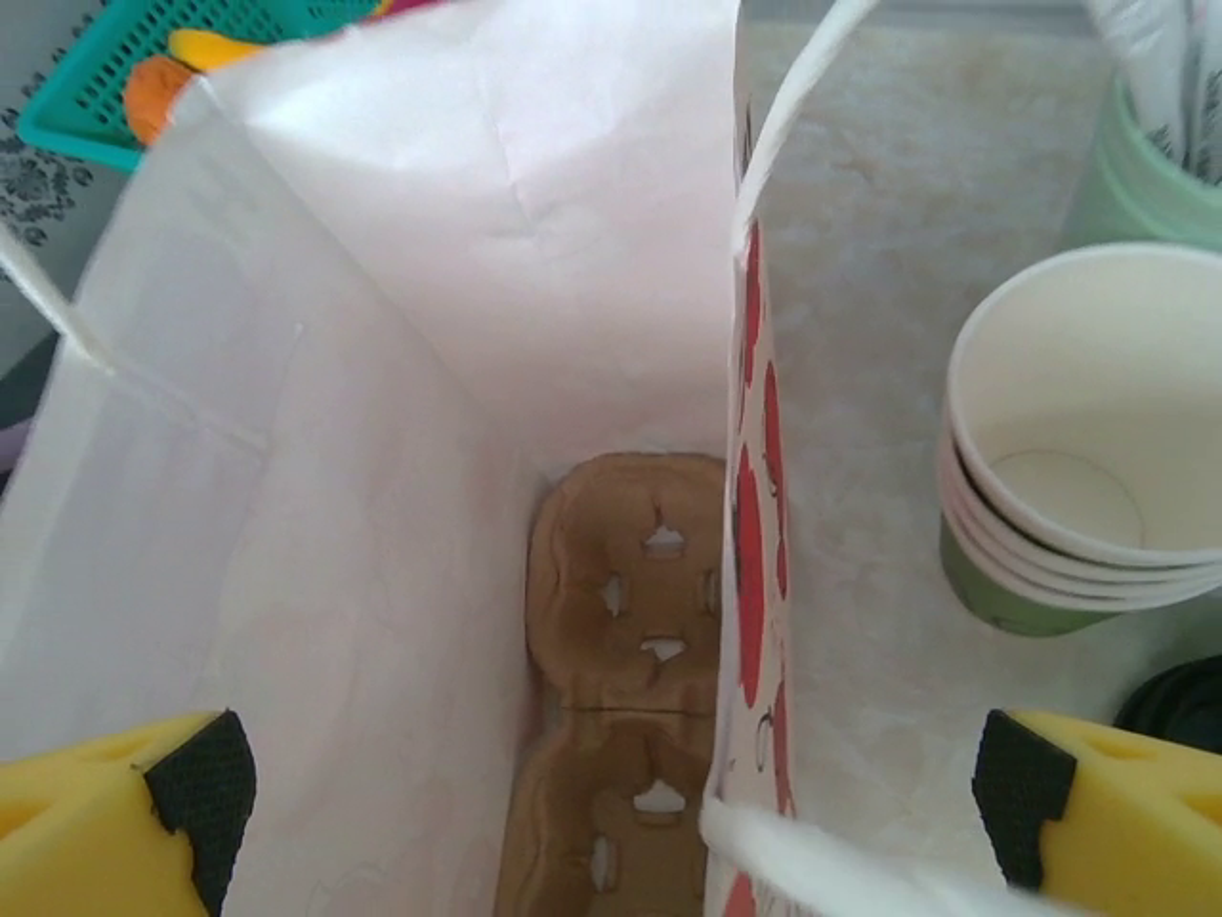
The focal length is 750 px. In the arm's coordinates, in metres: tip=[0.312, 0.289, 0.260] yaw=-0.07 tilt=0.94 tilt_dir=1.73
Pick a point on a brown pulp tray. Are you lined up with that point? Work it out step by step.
Brown pulp tray: pixel (621, 652)
Going straight down, the gripper lands at: (793, 808)
Gap right in the picture: about -0.060 m
Gap up in the picture: about 0.060 m
Picture right, in the arm's axes = (cos(yaw), sin(yaw)) = (cos(-0.07), sin(-0.07)) = (0.998, -0.070)
Picture up, in the arm's axes = (-sin(yaw), cos(yaw)) = (0.070, 0.998)
Move = gap right * picture right + gap up * picture up = -0.060 * (0.998, -0.070) + 0.060 * (0.070, 0.998) = (-0.056, 0.064) m
New position = tip + move = (0.312, 0.289) + (-0.056, 0.064) = (0.256, 0.353) m
Length of the move = sqrt((-0.056)^2 + 0.064^2) = 0.085 m
Lined up (within 0.02 m)? 0.085 >= 0.02, so no
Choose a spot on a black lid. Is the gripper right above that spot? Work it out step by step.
Black lid: pixel (1188, 705)
Going straight down, the gripper lands at: (793, 808)
Gap right in the picture: about 0.139 m
Gap up in the picture: about 0.028 m
Picture right, in the arm's axes = (cos(yaw), sin(yaw)) = (cos(-0.07), sin(-0.07)) = (0.998, -0.070)
Picture up, in the arm's axes = (-sin(yaw), cos(yaw)) = (0.070, 0.998)
Move = gap right * picture right + gap up * picture up = 0.139 * (0.998, -0.070) + 0.028 * (0.070, 0.998) = (0.141, 0.018) m
New position = tip + move = (0.312, 0.289) + (0.141, 0.018) = (0.453, 0.307) m
Length of the move = sqrt(0.141^2 + 0.018^2) = 0.142 m
Lined up (within 0.02 m)? 0.142 >= 0.02, so no
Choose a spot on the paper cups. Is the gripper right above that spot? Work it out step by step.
Paper cups: pixel (1070, 499)
Going straight down, the gripper lands at: (793, 808)
Gap right in the picture: about 0.115 m
Gap up in the picture: about 0.098 m
Picture right, in the arm's axes = (cos(yaw), sin(yaw)) = (cos(-0.07), sin(-0.07)) = (0.998, -0.070)
Picture up, in the arm's axes = (-sin(yaw), cos(yaw)) = (0.070, 0.998)
Move = gap right * picture right + gap up * picture up = 0.115 * (0.998, -0.070) + 0.098 * (0.070, 0.998) = (0.122, 0.090) m
New position = tip + move = (0.312, 0.289) + (0.122, 0.090) = (0.434, 0.379) m
Length of the move = sqrt(0.122^2 + 0.090^2) = 0.152 m
Lined up (within 0.02 m)? 0.152 >= 0.02, so no
